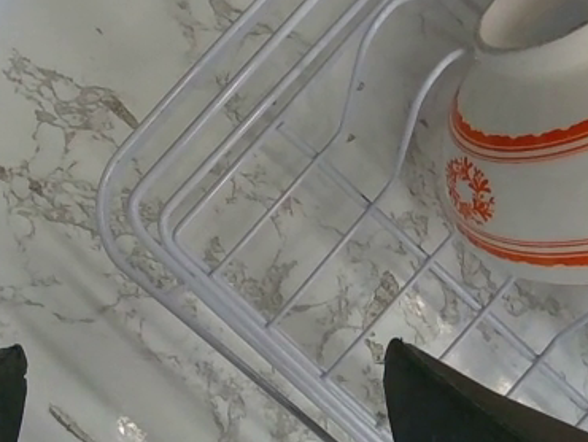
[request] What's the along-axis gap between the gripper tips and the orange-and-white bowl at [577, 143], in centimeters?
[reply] 4.9 cm
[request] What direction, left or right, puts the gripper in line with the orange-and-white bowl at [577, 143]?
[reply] right
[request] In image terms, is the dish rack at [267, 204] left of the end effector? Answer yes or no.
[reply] no
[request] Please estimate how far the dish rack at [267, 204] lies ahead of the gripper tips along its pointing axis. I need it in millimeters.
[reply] 114 mm
